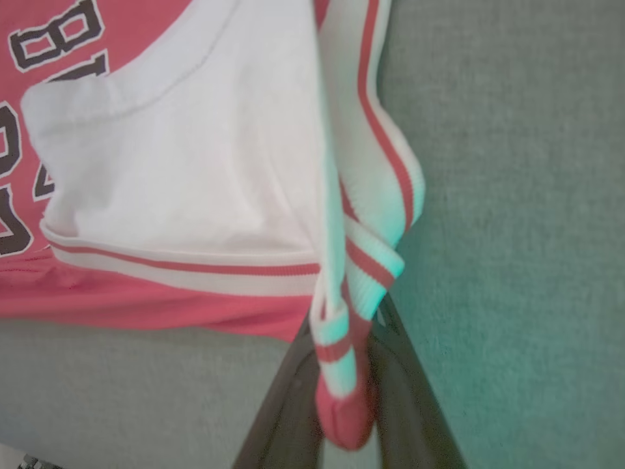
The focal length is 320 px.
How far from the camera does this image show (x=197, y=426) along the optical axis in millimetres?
170

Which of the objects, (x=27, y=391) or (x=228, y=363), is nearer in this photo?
(x=228, y=363)

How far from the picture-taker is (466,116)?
116mm

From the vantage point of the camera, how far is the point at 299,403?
0.061 metres

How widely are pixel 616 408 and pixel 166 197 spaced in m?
0.195

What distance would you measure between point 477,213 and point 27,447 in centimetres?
35.1

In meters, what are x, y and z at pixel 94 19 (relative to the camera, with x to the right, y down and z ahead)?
(-0.105, -0.103, 0.169)

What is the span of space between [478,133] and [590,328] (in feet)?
0.269

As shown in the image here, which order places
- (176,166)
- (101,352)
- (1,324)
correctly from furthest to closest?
1. (1,324)
2. (101,352)
3. (176,166)

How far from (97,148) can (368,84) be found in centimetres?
12.6

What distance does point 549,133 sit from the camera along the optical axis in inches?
4.18

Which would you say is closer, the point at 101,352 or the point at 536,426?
the point at 536,426

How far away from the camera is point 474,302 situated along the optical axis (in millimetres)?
115

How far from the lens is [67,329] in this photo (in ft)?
0.649

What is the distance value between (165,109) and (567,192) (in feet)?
0.538

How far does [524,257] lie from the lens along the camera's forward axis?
0.109m

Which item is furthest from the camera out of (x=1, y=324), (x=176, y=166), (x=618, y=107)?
(x=1, y=324)

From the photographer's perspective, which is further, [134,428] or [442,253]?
[134,428]

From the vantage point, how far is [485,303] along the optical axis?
11.4 cm

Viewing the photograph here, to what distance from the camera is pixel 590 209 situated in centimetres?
10.1

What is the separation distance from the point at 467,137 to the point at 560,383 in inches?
3.92

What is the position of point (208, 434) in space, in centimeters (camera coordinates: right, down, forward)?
(-5.6, 10.7, 16.8)

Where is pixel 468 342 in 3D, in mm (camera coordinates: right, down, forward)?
(61, 42, 117)
